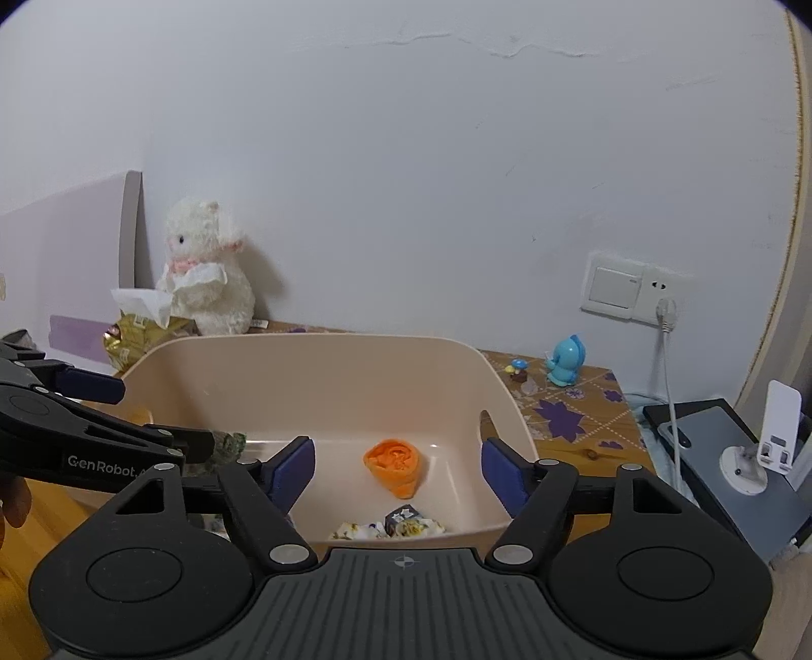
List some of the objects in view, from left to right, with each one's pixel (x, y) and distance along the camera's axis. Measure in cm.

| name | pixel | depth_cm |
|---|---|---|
| gold tissue pack | [126, 341] | 41.5 |
| white plush toy | [208, 286] | 45.4 |
| beige plastic bin | [349, 394] | 33.5 |
| orange cloth | [395, 463] | 31.7 |
| small colorful toy | [517, 370] | 48.4 |
| blue toy figurine | [569, 355] | 45.6 |
| white wall switch | [612, 286] | 47.5 |
| white wall switch | [657, 283] | 45.7 |

